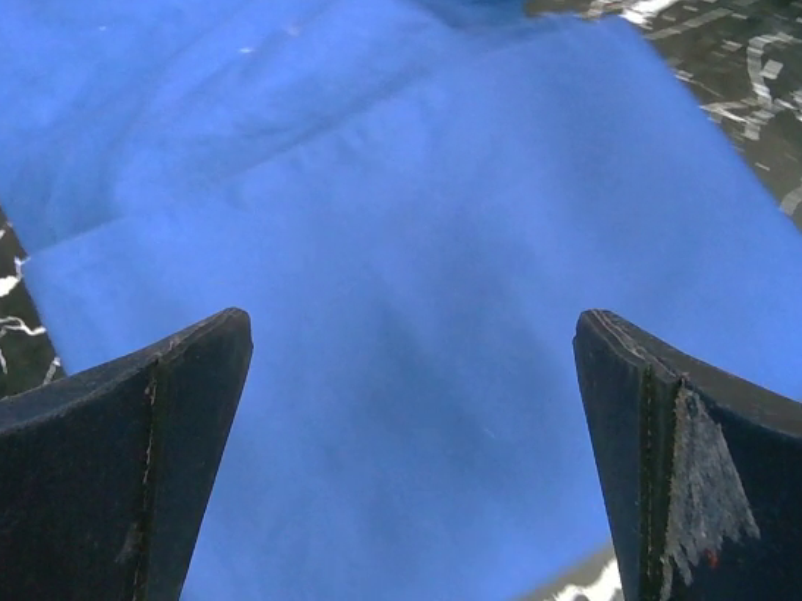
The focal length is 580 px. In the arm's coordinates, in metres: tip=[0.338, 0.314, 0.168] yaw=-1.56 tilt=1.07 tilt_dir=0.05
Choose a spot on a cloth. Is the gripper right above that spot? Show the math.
Cloth: pixel (371, 160)
Going straight down, the gripper lands at: (427, 334)
Gap right in the picture ≈ -0.023 m
Gap up in the picture ≈ 0.069 m
Picture right, in the arm's axes = (cos(yaw), sin(yaw)) = (cos(-1.56), sin(-1.56)) = (0.011, -1.000)
Picture up, in the arm's axes = (-sin(yaw), cos(yaw)) = (1.000, 0.011)
Move = gap right × picture right + gap up × picture up = -0.023 × (0.011, -1.000) + 0.069 × (1.000, 0.011) = (0.069, 0.024) m
New position = tip + move = (0.338, 0.314) + (0.069, 0.024) = (0.407, 0.338) m
Length of the move = √(0.069² + 0.024²) = 0.073 m
Lined up (within 0.02 m)? 0.073 ≥ 0.02, so no
